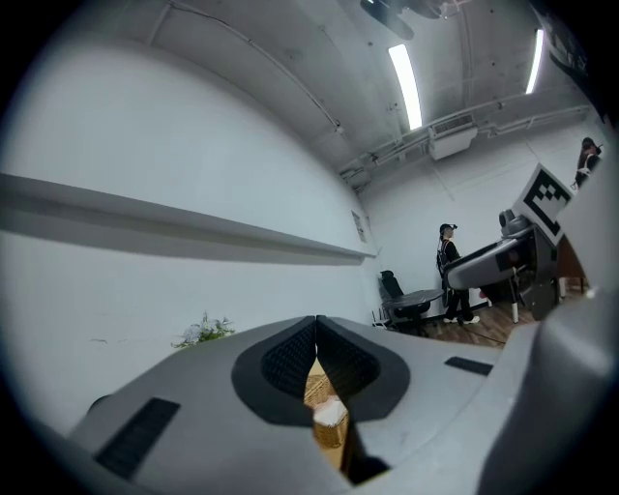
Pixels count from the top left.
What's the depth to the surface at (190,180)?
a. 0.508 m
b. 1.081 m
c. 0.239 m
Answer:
a
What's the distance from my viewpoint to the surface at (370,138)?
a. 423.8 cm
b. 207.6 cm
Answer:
b
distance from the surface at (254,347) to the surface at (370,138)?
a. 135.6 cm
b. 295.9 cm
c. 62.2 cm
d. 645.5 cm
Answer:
b
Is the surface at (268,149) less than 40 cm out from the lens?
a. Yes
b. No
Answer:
b
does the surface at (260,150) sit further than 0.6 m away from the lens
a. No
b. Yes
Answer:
b
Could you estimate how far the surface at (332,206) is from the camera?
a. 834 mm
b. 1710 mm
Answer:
b
